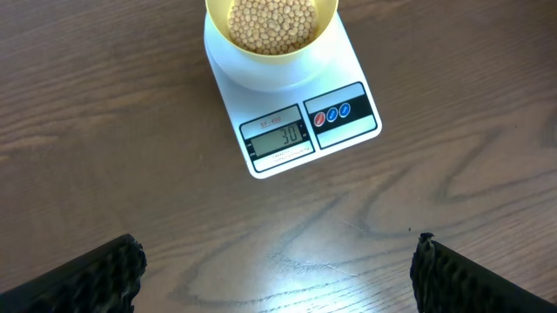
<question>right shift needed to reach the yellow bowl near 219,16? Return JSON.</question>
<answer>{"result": false}</answer>
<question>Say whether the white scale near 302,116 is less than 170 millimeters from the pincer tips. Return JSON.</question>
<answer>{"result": false}</answer>
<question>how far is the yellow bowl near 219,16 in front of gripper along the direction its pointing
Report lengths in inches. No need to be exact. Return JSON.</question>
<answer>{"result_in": 9}</answer>
